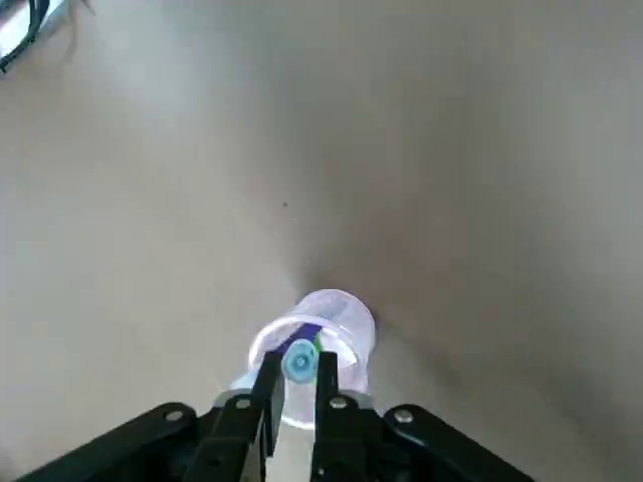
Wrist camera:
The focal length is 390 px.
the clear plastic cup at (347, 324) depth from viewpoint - 0.321 m
